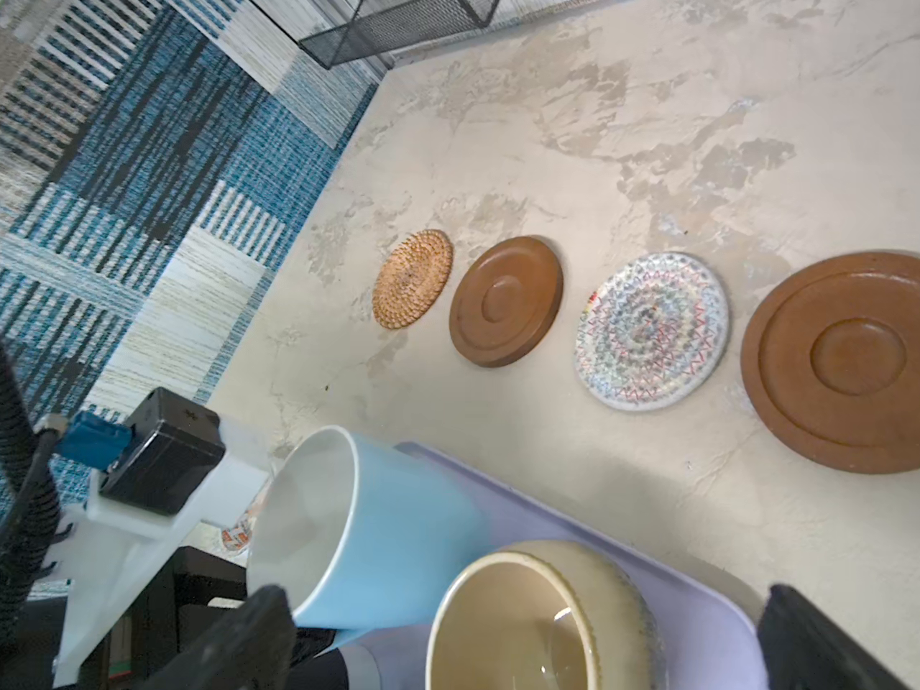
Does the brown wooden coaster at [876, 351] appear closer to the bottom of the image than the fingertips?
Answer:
no
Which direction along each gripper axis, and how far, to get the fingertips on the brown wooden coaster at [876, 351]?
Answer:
0.176 m to the right, then 0.024 m down, then 0.157 m forward
